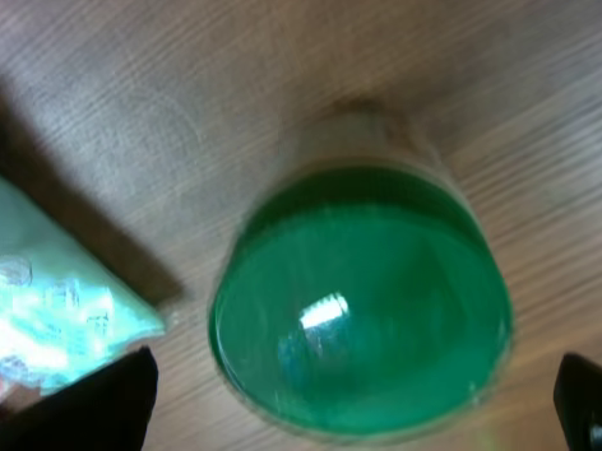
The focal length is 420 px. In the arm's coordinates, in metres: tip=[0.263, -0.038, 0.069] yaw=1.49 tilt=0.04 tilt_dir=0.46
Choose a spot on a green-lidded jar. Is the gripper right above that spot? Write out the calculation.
Green-lidded jar: pixel (361, 315)
Where the gripper would land: (354, 372)
Error right in the image ~ 0.002 m
Error up in the image ~ 0.017 m
Image right, in the arm's axes = (cos(yaw), sin(yaw)) = (cos(1.49), sin(1.49)) = (0.081, 0.997)
Image up, in the arm's axes = (-sin(yaw), cos(yaw)) = (-0.997, 0.081)
Move = error right * image right + error up * image up = 0.002 * (0.081, 0.997) + 0.017 * (-0.997, 0.081) = (-0.017, 0.003) m
New position = tip + move = (0.263, -0.038) + (-0.017, 0.003) = (0.246, -0.035) m
Distance to move = sqrt((-0.017)**2 + 0.003**2) = 0.017 m
Lined up (within 0.02 m)? 0.017 < 0.02, so yes
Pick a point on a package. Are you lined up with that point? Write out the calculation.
Package: pixel (49, 316)
Where the gripper would land: (354, 372)
Error right in the image ~ -0.117 m
Error up in the image ~ -0.030 m (measured parallel to the ground, though from here the point appears above the landing spot)
Image right, in the arm's axes = (cos(yaw), sin(yaw)) = (cos(1.49), sin(1.49)) = (0.081, 0.997)
Image up, in the arm's axes = (-sin(yaw), cos(yaw)) = (-0.997, 0.081)
Move = error right * image right + error up * image up = -0.117 * (0.081, 0.997) + (-0.030) * (-0.997, 0.081) = (0.020, -0.119) m
New position = tip + move = (0.263, -0.038) + (0.020, -0.119) = (0.283, -0.157) m
Distance to move = sqrt(0.020**2 + (-0.119)**2) = 0.121 m
Lined up (within 0.02 m)? 0.121 >= 0.02, so no
